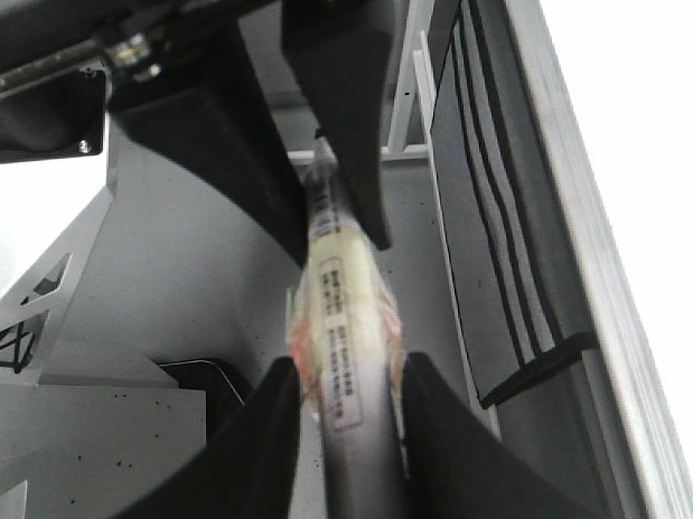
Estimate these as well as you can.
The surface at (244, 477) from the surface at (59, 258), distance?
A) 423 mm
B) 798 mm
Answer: A)
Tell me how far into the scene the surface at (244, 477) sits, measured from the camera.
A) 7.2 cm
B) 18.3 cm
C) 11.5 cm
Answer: A)
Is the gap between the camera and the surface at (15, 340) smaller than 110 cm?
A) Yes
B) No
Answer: A)
